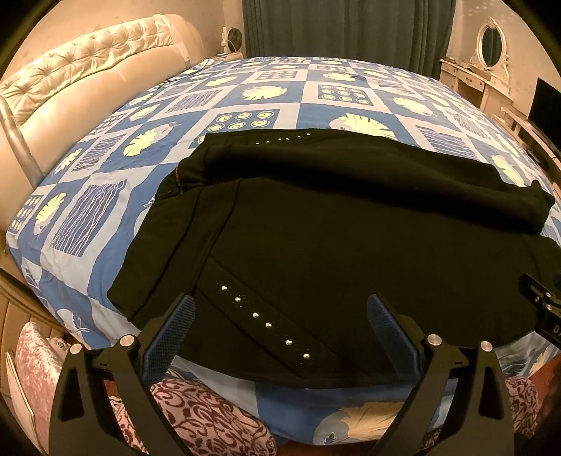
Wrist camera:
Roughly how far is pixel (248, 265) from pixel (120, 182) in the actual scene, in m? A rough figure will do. ~0.31 metres.
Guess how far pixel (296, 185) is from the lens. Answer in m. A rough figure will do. ~0.24 metres.
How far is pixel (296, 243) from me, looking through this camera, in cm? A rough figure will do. ~19 centimetres.
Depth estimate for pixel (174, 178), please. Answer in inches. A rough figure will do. ~10 inches.
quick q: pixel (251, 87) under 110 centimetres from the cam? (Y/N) Y.
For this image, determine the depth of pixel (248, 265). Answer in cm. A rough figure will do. ~18 centimetres.
